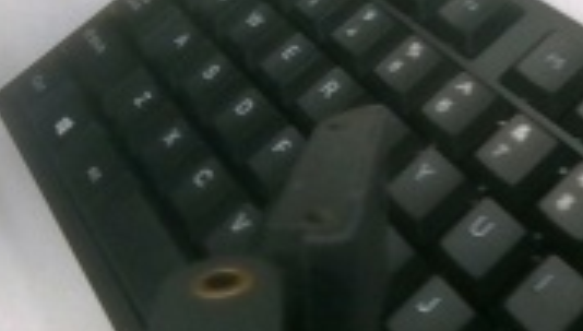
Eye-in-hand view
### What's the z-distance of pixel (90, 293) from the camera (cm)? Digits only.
20.4

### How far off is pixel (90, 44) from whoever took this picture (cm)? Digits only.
23.2

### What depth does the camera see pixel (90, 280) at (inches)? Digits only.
7.5

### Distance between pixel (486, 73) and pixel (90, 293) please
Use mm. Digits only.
119

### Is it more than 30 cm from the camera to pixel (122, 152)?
no

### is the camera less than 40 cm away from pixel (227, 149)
yes

